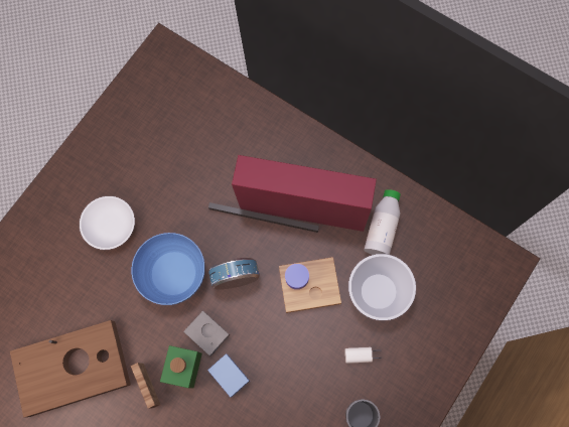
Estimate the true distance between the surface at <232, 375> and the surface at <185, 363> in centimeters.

8.3

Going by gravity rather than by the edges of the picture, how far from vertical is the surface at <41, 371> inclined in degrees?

90

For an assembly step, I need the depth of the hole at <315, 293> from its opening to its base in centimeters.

1.1

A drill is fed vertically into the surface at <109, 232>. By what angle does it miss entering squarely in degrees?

0

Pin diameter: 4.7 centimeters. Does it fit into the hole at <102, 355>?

no

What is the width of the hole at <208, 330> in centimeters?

2.5

